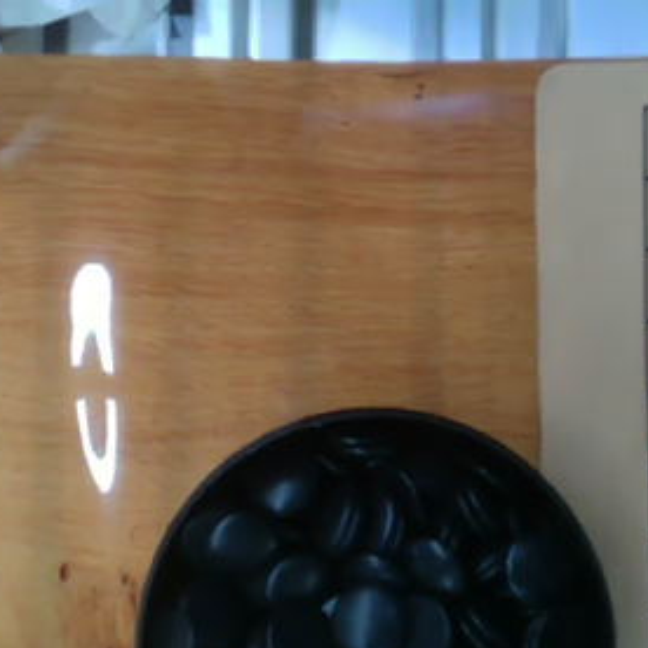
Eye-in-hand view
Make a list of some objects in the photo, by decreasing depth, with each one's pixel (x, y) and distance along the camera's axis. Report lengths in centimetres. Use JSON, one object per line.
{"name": "black go stone", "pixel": [536, 569], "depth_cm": 29.9}
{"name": "black go stone", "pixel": [383, 529], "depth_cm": 29.8}
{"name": "black go stone", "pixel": [339, 517], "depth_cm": 29.8}
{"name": "black go stone", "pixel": [433, 567], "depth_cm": 29.7}
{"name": "black go stone", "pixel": [369, 569], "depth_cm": 29.6}
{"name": "black go stone", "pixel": [285, 484], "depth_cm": 29.6}
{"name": "black go stone", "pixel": [299, 578], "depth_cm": 29.4}
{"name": "black go stone", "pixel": [228, 543], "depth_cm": 29.2}

